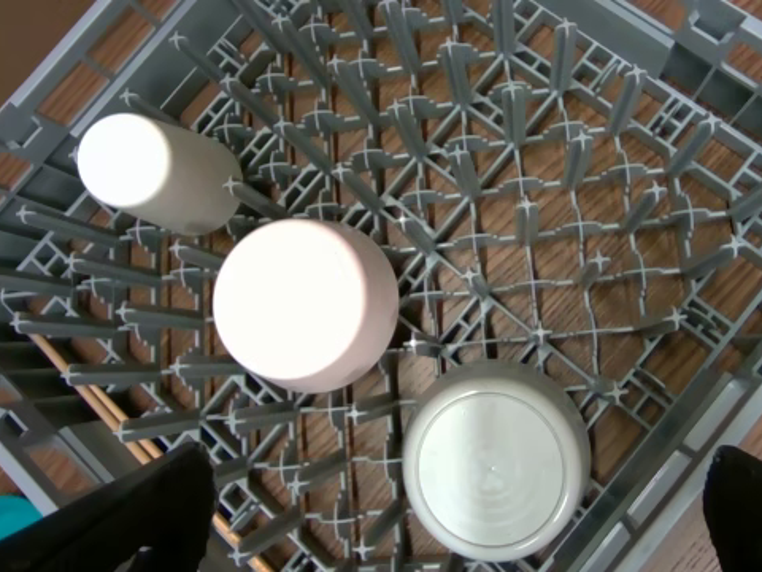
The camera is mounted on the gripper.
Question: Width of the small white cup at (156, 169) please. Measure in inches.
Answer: 2.4in.

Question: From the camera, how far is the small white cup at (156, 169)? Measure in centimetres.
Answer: 30.6cm.

